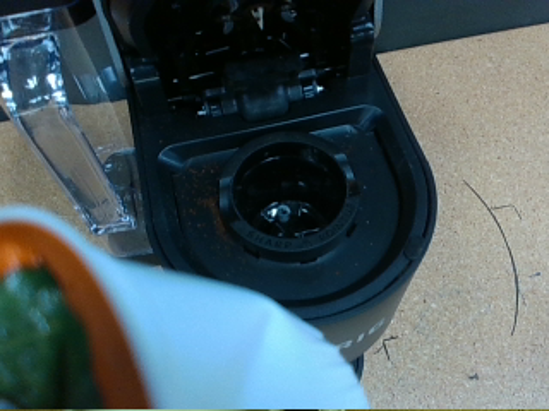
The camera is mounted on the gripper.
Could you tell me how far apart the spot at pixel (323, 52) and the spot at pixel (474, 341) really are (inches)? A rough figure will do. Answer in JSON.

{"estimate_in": 12}

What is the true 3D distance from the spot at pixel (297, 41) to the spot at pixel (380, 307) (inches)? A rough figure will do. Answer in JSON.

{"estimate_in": 5}

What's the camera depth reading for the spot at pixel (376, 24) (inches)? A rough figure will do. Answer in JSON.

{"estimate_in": 9}

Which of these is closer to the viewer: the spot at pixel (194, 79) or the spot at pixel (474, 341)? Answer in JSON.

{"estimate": "spot at pixel (194, 79)"}

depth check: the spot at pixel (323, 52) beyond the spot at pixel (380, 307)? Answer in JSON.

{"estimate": true}

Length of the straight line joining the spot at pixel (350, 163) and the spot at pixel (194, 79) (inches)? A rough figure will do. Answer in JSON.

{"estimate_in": 3}

